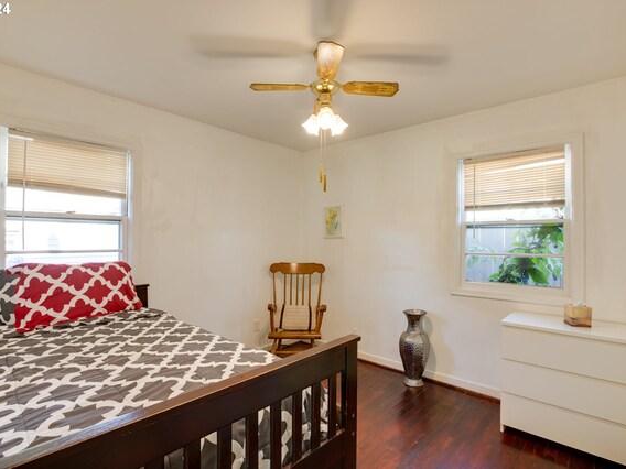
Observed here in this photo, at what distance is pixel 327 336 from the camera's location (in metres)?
4.01

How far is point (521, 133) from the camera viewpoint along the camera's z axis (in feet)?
8.86

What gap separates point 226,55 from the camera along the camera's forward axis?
81.1 inches

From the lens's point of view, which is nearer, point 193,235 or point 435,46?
point 435,46

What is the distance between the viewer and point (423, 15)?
1690 millimetres

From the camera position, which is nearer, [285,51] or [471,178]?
[285,51]

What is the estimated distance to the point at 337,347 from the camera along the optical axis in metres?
1.41

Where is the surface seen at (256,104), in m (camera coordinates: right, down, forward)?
(-0.48, -1.10, 2.79)

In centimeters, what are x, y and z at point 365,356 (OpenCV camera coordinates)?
(57, 132, 361)

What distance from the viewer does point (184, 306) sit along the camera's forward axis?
123 inches

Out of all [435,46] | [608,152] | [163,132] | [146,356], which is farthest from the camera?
[163,132]

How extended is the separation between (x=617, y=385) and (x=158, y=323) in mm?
2865

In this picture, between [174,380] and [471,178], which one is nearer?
[174,380]

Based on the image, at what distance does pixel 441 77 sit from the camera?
91.3 inches

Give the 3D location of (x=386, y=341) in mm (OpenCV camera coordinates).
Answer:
(763, 1116, 3449)

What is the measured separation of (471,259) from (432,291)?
46cm

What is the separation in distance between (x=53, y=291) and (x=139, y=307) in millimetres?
544

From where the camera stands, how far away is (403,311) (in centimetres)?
328

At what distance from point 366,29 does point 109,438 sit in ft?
6.61

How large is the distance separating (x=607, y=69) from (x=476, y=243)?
1504 mm

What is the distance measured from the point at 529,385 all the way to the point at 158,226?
314cm

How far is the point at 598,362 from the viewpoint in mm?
2017

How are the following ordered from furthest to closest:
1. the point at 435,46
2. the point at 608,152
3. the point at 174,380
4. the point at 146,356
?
the point at 608,152, the point at 435,46, the point at 146,356, the point at 174,380
